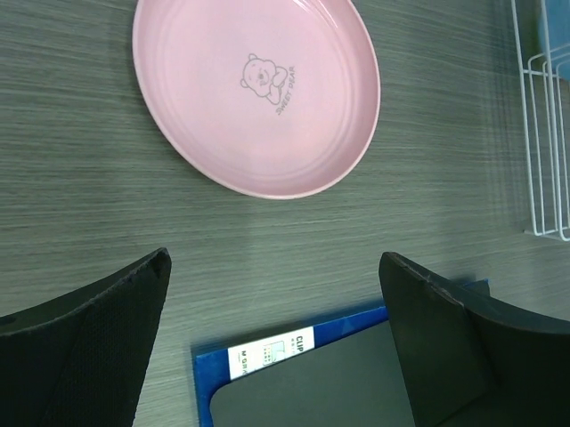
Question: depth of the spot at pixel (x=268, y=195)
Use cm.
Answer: Estimated at 25.2 cm.

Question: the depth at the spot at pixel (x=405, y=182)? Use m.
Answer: 0.348 m.

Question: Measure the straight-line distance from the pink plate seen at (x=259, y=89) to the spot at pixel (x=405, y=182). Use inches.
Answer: It's about 6.7 in.

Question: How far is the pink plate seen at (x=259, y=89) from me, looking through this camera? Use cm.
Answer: Close to 27.8 cm.

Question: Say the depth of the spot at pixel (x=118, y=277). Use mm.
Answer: 109 mm, roughly.

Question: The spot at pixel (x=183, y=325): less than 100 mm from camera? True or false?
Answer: false

